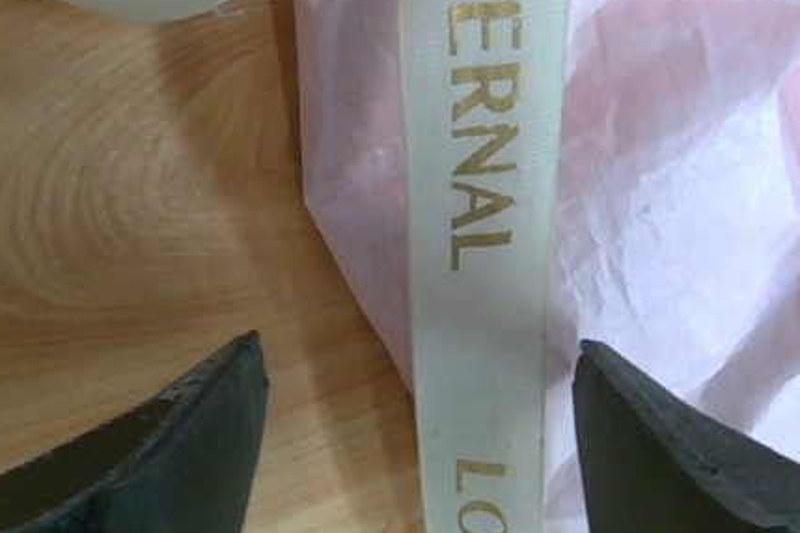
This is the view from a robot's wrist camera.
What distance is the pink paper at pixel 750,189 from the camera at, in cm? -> It's roughly 15.1 centimeters from the lens.
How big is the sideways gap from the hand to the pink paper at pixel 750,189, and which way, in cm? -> Just about 6.2 centimeters to the right.
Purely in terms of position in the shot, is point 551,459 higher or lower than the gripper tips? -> In the shot, point 551,459 appears lower than the gripper tips.
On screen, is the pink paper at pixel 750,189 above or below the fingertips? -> The pink paper at pixel 750,189 appears above the fingertips in the frame.
